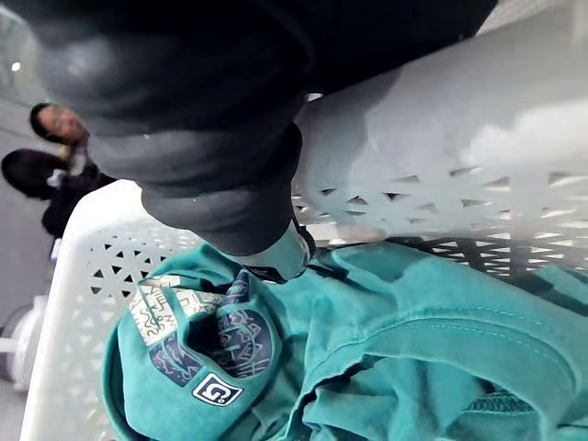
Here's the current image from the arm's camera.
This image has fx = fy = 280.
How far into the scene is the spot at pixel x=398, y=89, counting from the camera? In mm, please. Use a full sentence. The spot at pixel x=398, y=89 appears at a camera distance of 66 mm.
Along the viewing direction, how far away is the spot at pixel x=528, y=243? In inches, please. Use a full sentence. The spot at pixel x=528, y=243 appears at a camera distance of 4.5 in.
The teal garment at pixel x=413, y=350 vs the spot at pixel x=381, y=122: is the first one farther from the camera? yes
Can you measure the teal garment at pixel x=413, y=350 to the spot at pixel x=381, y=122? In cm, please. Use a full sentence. The distance of the teal garment at pixel x=413, y=350 from the spot at pixel x=381, y=122 is about 9.1 cm.
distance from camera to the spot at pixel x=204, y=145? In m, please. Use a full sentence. The spot at pixel x=204, y=145 is at a depth of 0.058 m.
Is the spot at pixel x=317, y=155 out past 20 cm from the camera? no
